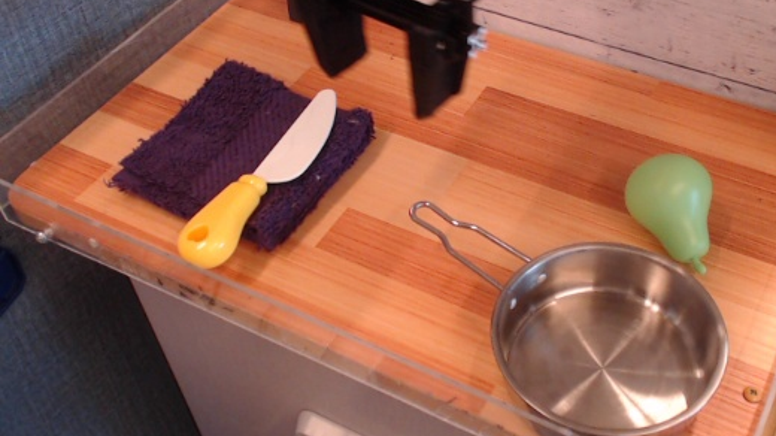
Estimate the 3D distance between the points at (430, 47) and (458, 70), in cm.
3.8
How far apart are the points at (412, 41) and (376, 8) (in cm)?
2.8
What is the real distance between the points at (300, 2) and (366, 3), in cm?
3.2
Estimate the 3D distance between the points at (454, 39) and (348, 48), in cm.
7.8
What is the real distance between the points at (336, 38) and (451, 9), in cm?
7.5
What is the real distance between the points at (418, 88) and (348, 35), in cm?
5.7
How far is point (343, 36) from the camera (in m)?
0.415
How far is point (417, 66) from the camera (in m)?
0.371
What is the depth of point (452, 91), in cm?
40.1
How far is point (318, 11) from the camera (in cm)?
39.3
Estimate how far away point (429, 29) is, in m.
0.356
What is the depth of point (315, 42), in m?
0.406
